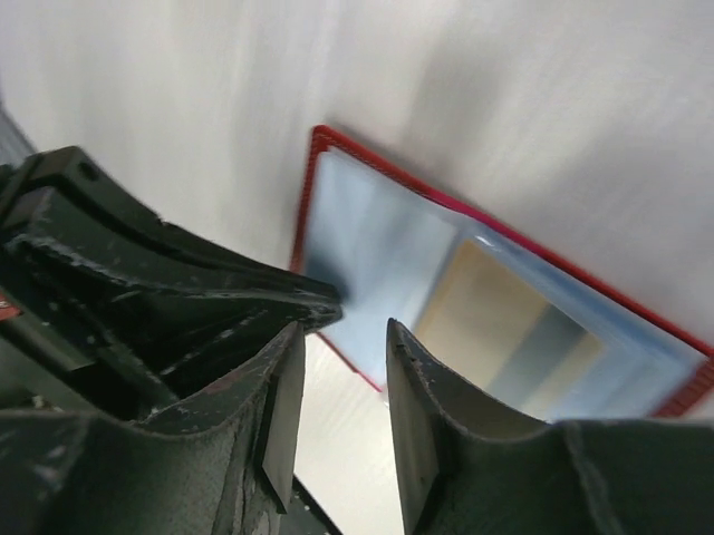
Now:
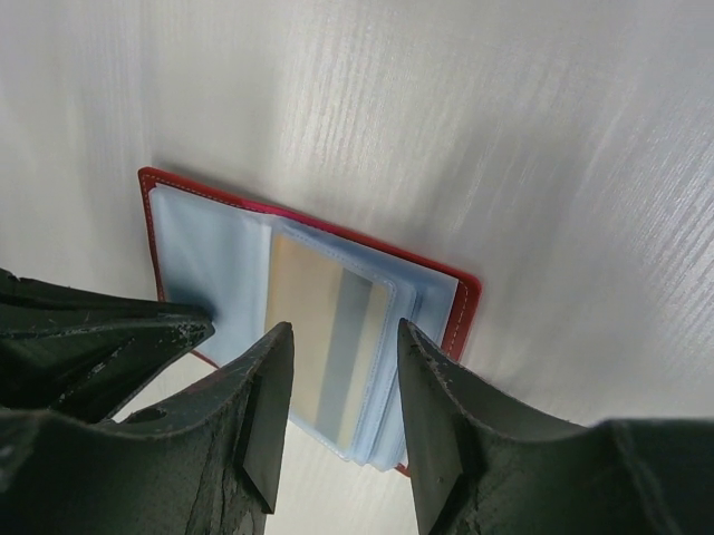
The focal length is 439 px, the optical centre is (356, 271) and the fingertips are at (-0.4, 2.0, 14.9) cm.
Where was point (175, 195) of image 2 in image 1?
[347, 164]
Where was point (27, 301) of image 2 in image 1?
[173, 252]
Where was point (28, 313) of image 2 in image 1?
[173, 266]
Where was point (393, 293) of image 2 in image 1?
[608, 348]
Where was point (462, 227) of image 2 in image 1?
out of view
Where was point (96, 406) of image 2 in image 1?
[210, 368]
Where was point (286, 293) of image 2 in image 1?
[455, 306]
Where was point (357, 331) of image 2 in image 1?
[540, 375]
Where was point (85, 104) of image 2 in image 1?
[262, 43]
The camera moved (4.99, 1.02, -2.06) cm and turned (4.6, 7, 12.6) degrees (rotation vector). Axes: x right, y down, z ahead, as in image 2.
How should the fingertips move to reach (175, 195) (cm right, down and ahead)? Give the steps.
In image 1: (347, 164)
Lens distortion: small
Without the rotation = (347, 164) rotated by (-4.6, -7, -12.6) degrees = (275, 210)
Shift in x = 275 - 175 = 100 px
Pixels from centre = 275 - 356 = -81 px
Depth = (focal length · move right - pixels from centre · move ahead) / shift = (439 · 4.99 - (-81) · (-2.06)) / 100 = (2190.61 - 166.86) / 100 = 2023.75 / 100 = 20.2 cm
Right of the camera = (x - centre x) · depth / focal length = (175 - 356) · 20.2 / 439 = -8.3 cm
Down from the camera = (y - centre y) · depth / focal length = (195 - 271) · 20.2 / 439 = -3.5 cm
From the fingertips = (right, down, depth) - fingertips = (-8.3, -3.5, 20.2) - (-0.4, 2.0, 14.9) = (-7.9, -5.5, 5.3) cm
Would the fingertips close on that exact spot? no
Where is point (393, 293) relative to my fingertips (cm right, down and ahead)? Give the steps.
In image 1: (608, 348)
Lens distortion: small
Without the rotation = (608, 348) rotated by (-4.6, -7, -12.6) degrees = (558, 330)
Shift in x = 558 - 393 = 165 px
Pixels from centre = 558 - 356 = 202 px
Depth = (focal length · move right - pixels from centre · move ahead) / shift = (439 · 4.99 - 202 · (-2.06)) / 165 = (2190.61 - (-416.12)) / 165 = 2606.73 / 165 = 15.8 cm
Right of the camera = (x - centre x) · depth / focal length = (393 - 356) · 15.8 / 439 = 1.3 cm
Down from the camera = (y - centre y) · depth / focal length = (293 - 271) · 15.8 / 439 = 0.8 cm
From the fingertips = (right, down, depth) - fingertips = (1.3, 0.8, 15.8) - (-0.4, 2.0, 14.9) = (1.7, -1.2, 0.9) cm
Would the fingertips close on that exact spot? maybe
